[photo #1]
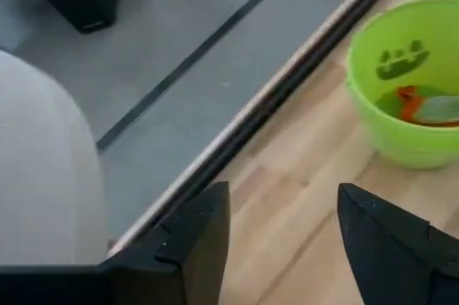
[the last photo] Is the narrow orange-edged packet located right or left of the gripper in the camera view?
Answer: right
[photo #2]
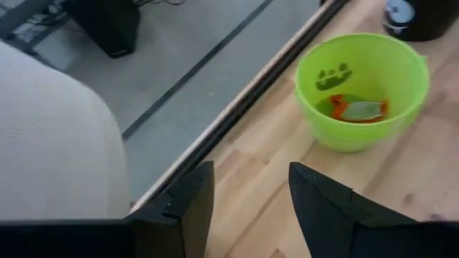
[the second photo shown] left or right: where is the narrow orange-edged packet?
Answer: right
